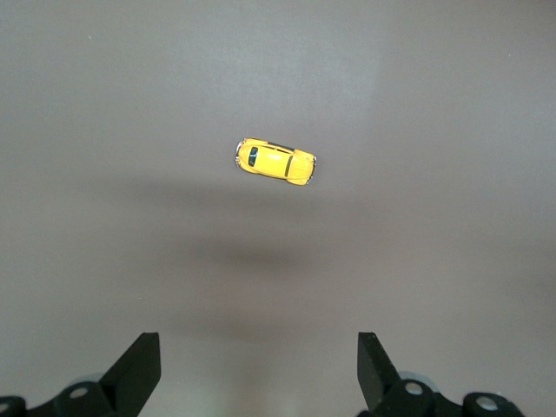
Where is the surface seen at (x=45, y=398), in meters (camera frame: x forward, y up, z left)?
(0.559, -0.311, 0.393)

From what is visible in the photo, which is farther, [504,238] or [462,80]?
[504,238]

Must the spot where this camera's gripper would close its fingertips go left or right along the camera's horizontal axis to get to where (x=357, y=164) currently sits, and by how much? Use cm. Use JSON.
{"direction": "right", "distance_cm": 12.4}

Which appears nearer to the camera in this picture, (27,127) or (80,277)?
(27,127)

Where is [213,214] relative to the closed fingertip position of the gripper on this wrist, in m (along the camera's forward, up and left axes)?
(0.339, 0.059, 0.090)

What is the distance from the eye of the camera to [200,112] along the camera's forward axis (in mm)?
464

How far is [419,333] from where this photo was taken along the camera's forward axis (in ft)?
1.885

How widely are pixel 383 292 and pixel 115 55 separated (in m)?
0.526

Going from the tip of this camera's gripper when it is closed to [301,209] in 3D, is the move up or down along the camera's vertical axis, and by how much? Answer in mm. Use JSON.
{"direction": "up", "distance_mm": 66}

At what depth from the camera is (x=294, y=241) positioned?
522mm

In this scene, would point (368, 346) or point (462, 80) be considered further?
point (462, 80)

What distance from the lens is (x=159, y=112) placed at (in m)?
0.460

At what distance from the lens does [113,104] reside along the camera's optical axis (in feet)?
1.489

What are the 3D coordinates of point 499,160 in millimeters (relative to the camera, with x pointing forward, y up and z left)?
(510, 80, -335)

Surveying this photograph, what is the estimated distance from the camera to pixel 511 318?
22.91 inches

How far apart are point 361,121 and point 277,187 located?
0.505ft

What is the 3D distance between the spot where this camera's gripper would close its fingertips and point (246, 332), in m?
0.416

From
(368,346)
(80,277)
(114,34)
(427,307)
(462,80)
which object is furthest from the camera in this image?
(427,307)

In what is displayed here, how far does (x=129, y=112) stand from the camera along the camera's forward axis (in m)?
0.457

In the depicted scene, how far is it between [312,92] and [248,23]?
0.122m

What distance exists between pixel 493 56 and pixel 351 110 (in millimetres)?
214

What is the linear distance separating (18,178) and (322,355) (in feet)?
1.771

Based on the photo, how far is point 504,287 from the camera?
0.565m

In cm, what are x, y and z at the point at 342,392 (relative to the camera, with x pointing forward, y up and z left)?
(59.8, -32.2, -11.1)

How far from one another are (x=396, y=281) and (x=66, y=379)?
570mm

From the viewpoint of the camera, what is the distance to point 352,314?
55.8 cm

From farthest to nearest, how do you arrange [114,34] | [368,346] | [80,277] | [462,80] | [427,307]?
[427,307], [80,277], [462,80], [114,34], [368,346]
